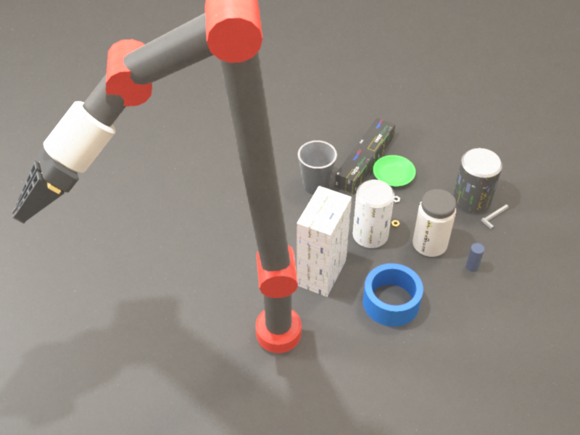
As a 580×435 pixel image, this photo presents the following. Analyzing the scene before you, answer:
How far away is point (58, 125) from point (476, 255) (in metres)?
0.748

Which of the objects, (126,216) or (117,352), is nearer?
(117,352)

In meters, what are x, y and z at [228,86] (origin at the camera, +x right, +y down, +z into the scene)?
(-0.069, -0.147, 0.868)

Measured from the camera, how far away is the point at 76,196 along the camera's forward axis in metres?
1.512

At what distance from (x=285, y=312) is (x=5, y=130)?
79.3 cm

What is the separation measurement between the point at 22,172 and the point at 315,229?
26.36 inches

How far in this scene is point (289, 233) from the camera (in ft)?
4.764

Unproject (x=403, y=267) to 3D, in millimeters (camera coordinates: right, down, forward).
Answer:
(196, 87, 1340)

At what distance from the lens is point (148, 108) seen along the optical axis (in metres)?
1.675

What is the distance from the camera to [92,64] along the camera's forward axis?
5.810 feet

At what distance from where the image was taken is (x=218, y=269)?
4.590 ft

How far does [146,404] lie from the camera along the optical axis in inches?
48.40

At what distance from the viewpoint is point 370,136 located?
5.123 ft

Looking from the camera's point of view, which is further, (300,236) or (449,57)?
(449,57)

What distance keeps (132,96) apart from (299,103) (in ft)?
2.462

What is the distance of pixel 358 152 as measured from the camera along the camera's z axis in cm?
153.3

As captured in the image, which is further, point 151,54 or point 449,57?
point 449,57
